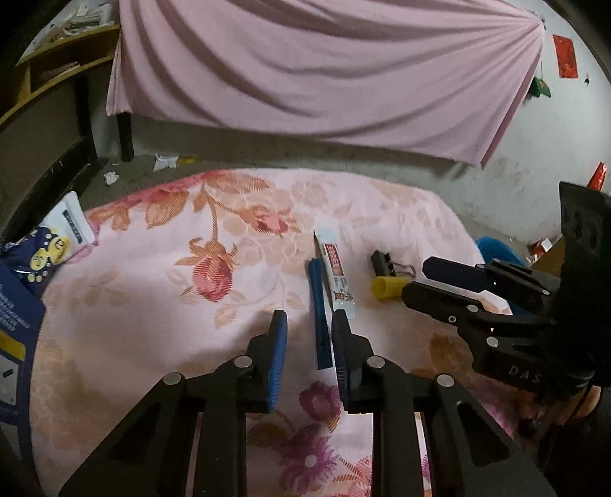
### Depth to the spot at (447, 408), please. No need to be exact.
Roughly 2 inches.

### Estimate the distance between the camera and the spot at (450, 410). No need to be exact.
Roughly 2 inches.

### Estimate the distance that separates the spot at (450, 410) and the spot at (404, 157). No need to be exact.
Roughly 48 inches in a straight line.

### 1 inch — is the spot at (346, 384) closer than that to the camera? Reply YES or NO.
NO.

